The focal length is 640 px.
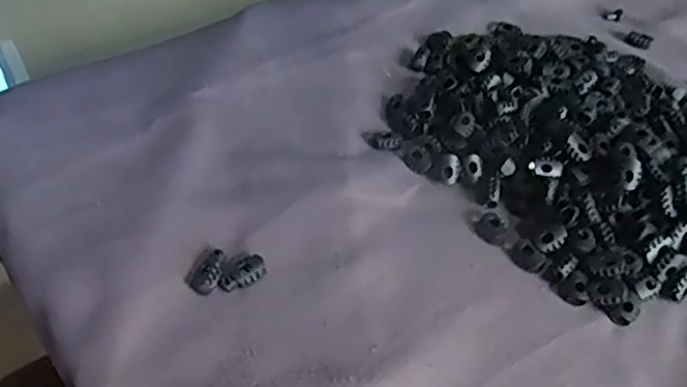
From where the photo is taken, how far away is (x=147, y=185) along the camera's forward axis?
1.411ft

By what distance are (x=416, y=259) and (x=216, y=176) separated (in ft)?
0.472

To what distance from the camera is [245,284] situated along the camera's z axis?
38.7 cm

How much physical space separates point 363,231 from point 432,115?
0.120 metres

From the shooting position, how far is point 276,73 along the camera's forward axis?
1.676ft

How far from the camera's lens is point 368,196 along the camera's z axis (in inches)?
17.35

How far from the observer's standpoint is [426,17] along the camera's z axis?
58.3 centimetres

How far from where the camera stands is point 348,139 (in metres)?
0.478

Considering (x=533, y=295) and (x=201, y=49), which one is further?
(x=201, y=49)

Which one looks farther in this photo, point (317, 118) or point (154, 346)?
point (317, 118)

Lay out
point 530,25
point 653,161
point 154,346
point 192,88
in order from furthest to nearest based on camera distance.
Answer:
point 530,25
point 192,88
point 653,161
point 154,346

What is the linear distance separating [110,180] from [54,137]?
0.063 metres

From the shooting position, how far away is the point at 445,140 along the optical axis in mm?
473

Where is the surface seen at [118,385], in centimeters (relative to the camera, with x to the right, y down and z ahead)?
(-11.8, 10.1, 33.9)

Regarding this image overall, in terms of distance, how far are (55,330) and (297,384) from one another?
0.139 meters

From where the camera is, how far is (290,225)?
416 millimetres

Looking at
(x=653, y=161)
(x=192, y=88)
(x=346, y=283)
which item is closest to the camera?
(x=346, y=283)

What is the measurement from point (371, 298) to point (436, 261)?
5.5 centimetres

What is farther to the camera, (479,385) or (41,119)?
(41,119)

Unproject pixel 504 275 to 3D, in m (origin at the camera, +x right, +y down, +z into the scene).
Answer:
(0.104, 0.053, 0.417)

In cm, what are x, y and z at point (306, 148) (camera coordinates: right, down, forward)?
(-2.6, -3.2, 46.1)

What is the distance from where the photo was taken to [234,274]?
388 millimetres

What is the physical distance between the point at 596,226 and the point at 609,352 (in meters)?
0.082
